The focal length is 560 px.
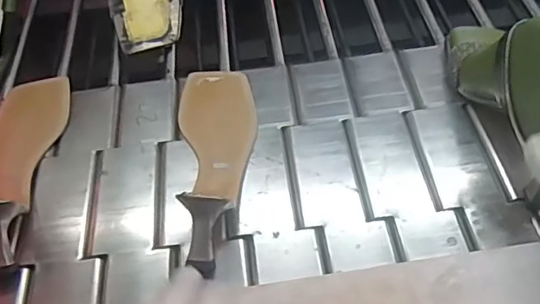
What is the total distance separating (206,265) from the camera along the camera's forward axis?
1.542 feet

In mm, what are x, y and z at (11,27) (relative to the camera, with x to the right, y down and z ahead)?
(-314, -151, 686)

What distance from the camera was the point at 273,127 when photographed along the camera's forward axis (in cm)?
58.4

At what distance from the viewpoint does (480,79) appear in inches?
22.01

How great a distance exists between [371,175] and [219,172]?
0.476 feet

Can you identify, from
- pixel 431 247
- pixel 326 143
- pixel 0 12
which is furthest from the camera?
pixel 0 12

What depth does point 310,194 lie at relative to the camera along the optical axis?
1.730 feet

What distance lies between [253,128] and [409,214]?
7.09 inches

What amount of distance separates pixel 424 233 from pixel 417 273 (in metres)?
0.089

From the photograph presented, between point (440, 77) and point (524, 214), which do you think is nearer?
point (524, 214)

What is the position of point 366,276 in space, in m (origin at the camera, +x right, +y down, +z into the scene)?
(0.070, 0.090, 0.409)

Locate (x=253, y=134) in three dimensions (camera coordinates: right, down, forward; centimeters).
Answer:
(-1.7, -1.8, 57.8)

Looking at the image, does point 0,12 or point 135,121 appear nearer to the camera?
point 135,121

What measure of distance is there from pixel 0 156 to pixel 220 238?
0.811 ft

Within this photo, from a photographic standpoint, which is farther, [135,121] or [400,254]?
[135,121]

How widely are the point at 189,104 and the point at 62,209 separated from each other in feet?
0.552

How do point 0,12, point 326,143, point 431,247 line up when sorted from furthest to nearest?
1. point 0,12
2. point 326,143
3. point 431,247

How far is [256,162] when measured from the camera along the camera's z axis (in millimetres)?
554

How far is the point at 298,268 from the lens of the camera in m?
0.477

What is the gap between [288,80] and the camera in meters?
0.633

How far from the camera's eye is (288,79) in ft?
2.081

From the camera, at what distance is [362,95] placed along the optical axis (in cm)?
60.7

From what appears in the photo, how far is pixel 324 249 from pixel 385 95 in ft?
0.655
